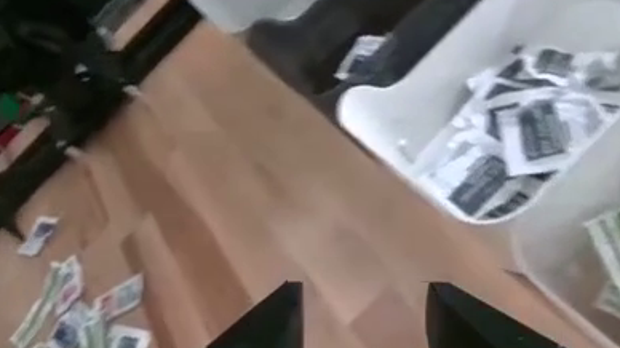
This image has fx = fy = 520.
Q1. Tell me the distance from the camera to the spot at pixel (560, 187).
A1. 21.2 centimeters.

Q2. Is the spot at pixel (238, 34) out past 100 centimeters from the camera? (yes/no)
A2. No.

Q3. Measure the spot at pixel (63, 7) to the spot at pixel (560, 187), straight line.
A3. 95.6 centimeters.

